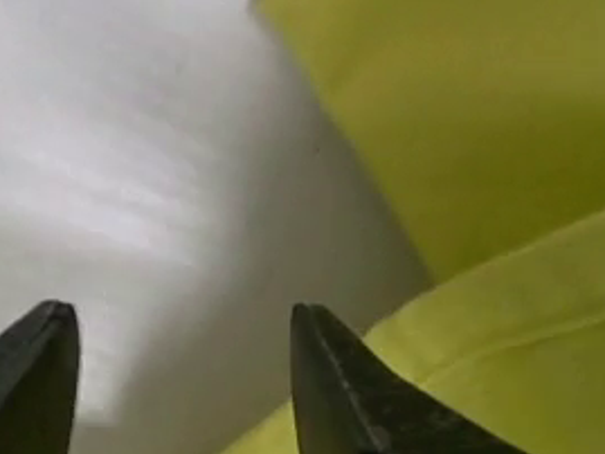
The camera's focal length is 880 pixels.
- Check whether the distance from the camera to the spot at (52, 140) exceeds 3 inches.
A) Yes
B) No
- A)
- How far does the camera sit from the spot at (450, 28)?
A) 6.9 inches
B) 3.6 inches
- A)
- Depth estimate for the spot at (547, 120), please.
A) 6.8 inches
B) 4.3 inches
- A)
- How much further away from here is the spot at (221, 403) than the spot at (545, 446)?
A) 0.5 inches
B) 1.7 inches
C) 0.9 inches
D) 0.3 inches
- B)
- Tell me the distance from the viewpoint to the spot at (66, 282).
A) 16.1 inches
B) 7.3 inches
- B)
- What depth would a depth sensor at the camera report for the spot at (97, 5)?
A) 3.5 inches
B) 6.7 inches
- B)
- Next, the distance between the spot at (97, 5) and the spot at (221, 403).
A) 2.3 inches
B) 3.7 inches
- B)
